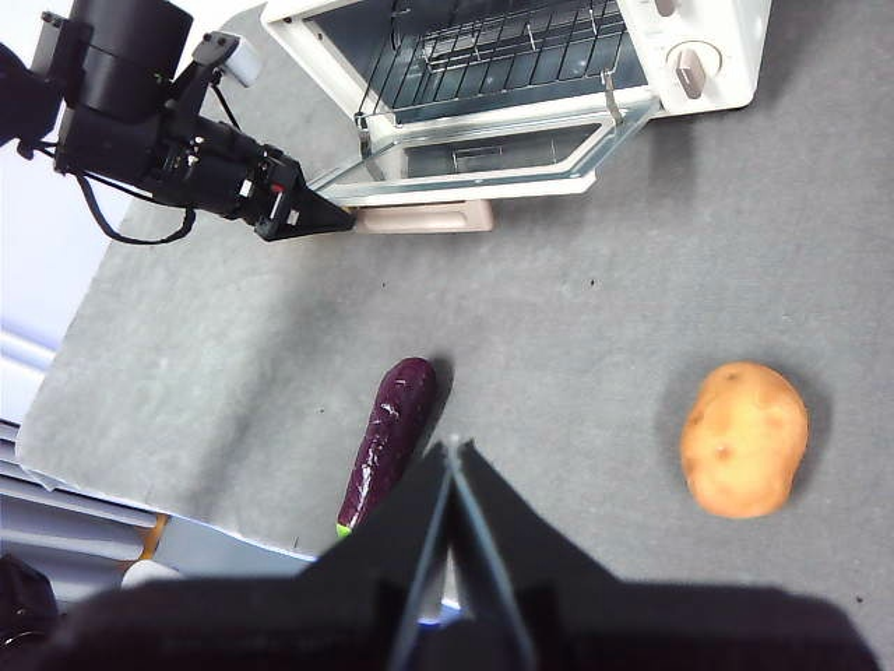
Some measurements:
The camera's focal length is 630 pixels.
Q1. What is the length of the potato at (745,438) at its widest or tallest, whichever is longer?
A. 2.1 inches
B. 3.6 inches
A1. B.

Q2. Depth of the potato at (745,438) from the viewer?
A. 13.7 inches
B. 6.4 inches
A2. A.

